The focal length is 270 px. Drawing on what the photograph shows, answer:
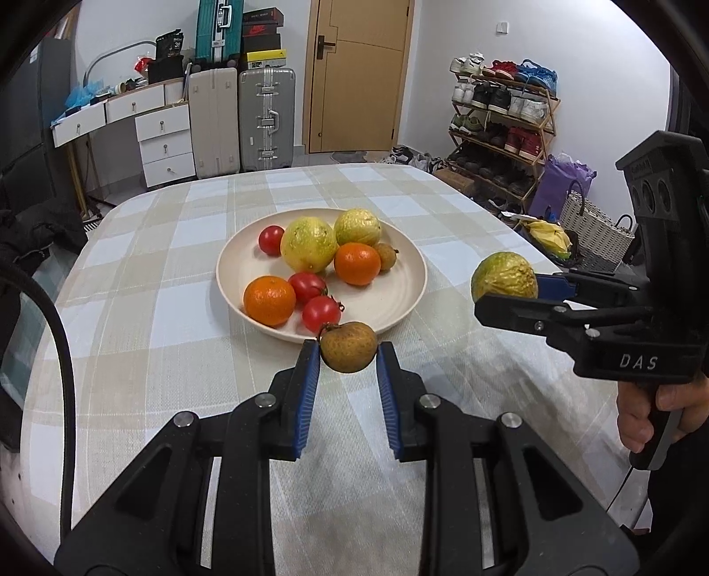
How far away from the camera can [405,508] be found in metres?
0.143

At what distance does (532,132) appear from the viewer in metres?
1.331

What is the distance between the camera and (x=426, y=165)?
2369 mm

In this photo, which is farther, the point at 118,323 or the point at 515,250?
the point at 515,250

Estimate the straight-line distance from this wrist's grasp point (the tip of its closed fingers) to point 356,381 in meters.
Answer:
0.115

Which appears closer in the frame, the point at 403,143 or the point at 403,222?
the point at 403,222

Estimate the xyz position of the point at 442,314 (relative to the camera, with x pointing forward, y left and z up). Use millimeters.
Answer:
(303, -110, -42)

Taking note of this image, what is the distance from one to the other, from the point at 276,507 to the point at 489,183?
7.068ft

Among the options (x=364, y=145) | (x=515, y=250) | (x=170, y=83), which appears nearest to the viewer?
(x=515, y=250)

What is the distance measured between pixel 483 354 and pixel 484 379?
33 mm

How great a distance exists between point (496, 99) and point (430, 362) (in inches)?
79.93

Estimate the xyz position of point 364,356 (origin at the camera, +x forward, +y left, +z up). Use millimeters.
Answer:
(132, -8, -39)

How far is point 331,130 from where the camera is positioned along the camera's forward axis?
9.061ft

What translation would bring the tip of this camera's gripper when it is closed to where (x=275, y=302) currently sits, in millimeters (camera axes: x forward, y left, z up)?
(112, 66, 13)

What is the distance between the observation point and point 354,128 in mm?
2867

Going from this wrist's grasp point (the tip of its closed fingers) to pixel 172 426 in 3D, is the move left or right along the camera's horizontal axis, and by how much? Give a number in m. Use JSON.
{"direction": "left", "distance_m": 0.048}

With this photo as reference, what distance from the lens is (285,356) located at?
0.244 meters

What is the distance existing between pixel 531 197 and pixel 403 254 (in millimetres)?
1763

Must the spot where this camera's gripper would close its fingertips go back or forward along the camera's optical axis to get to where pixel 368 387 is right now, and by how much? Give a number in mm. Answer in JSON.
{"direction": "forward", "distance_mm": 96}

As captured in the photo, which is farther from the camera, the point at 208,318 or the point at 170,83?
the point at 170,83

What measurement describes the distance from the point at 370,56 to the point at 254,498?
3361 mm

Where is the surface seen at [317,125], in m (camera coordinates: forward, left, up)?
(2.656, 0.335, 1.684)

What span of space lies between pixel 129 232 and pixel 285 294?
1.284ft

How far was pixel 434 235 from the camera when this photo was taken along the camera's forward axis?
0.446 m

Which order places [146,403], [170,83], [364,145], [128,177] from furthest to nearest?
[364,145], [128,177], [170,83], [146,403]

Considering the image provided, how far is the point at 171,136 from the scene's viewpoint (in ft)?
5.115

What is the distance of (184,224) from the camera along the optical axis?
412 mm
